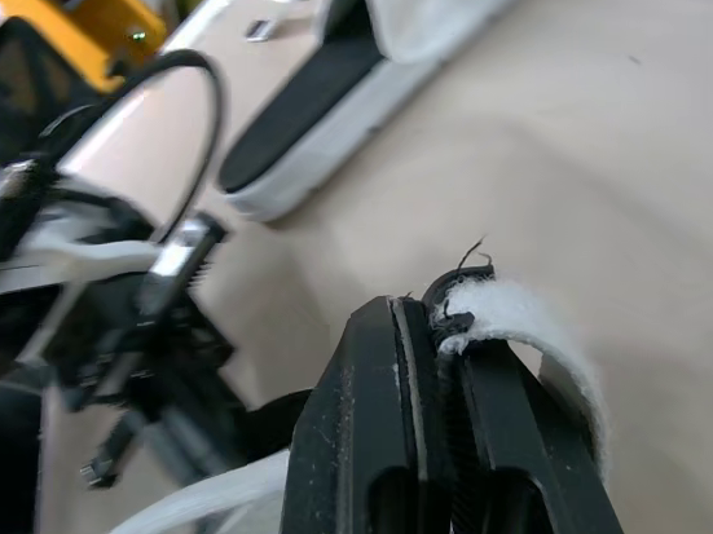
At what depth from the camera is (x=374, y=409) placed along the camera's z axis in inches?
2.42

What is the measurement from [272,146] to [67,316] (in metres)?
0.127

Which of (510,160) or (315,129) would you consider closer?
(510,160)

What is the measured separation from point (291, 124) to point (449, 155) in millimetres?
92

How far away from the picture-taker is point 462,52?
241 millimetres

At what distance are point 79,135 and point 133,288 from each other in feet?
0.182

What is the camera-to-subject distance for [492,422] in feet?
0.198

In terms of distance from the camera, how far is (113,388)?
0.567 ft

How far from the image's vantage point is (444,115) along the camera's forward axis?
0.730 feet

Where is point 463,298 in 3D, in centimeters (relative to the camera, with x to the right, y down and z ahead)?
(1.6, 0.5, 7.5)

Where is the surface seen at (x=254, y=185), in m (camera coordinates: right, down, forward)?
(-0.051, -0.040, 0.255)

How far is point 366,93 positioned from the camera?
25.0 cm

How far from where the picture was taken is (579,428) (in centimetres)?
6.7

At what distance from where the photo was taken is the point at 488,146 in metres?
0.194

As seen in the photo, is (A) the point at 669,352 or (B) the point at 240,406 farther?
(B) the point at 240,406

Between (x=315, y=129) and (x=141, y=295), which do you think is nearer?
(x=141, y=295)

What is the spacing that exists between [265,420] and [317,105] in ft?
0.513
